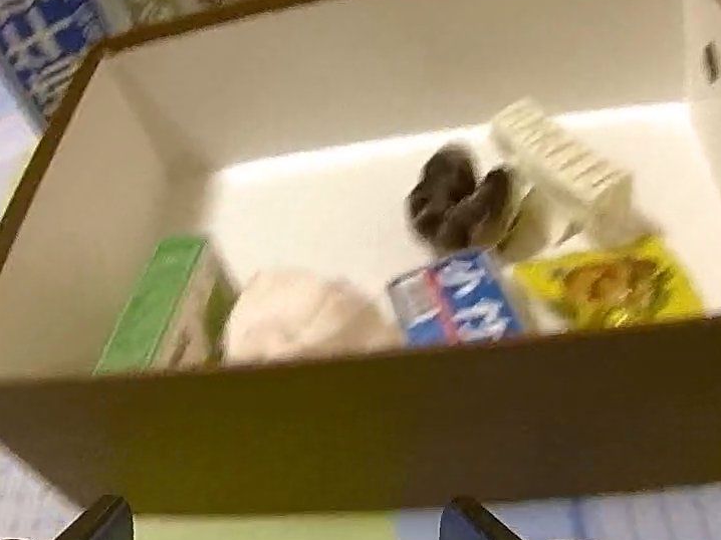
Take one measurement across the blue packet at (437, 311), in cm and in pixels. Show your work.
Physical span: about 5.0 cm
Edges: (399, 325), (506, 288)
Span in the image = sqrt((506 - 399)^2 + (325 - 288)^2) = 113 px
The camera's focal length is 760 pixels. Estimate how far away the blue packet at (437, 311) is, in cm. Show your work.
Distance from the camera = focal length * physical span / span in the image = 760 * 5.0 / 113 = 33.6 cm
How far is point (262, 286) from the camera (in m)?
0.341
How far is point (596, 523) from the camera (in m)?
0.278
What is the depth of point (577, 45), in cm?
37.6
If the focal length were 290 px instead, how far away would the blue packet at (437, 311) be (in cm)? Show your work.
Distance from the camera = focal length * physical span / span in the image = 290 * 5.0 / 113 = 12.8 cm
